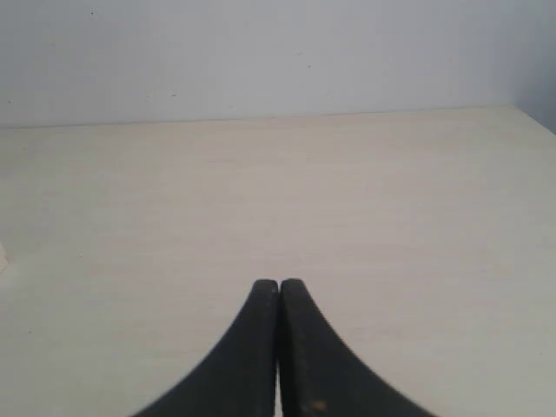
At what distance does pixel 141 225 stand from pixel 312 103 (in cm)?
34.8

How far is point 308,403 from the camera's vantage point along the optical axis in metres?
0.064

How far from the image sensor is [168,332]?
0.335 m

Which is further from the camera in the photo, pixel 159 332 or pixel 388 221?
pixel 388 221

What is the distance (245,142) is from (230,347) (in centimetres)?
53.6

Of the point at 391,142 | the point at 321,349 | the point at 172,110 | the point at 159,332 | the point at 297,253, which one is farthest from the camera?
the point at 172,110

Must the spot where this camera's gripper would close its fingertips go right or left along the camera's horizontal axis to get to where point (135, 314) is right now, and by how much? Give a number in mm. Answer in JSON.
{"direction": "left", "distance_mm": 114}

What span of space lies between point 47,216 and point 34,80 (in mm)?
291

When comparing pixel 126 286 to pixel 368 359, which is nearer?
pixel 368 359

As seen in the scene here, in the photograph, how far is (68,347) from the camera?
0.324 meters

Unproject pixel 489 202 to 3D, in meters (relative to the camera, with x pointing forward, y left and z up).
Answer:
(0.470, -0.231, -0.013)

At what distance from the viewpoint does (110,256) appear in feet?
1.336

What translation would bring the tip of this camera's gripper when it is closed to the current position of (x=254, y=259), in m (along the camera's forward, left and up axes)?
(0.282, 0.020, -0.032)

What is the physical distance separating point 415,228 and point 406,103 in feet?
1.015

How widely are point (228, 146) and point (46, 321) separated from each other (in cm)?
32.6

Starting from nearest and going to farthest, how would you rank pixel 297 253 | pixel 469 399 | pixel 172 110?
pixel 469 399 < pixel 297 253 < pixel 172 110

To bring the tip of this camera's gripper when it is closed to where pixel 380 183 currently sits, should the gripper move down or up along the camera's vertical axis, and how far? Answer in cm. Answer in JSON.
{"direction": "up", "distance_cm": 4.1}

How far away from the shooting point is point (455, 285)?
0.369m

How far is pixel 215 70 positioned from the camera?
25.31 inches

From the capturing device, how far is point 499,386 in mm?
292

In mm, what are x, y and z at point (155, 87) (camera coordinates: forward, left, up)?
(657, 185, 159)

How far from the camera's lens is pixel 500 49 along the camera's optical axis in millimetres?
633

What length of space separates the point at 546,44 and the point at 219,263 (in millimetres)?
577

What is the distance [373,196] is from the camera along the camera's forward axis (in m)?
0.484

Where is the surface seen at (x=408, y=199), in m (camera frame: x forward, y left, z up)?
(0.477, -0.147, -0.009)

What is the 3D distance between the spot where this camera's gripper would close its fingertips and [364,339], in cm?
22.9
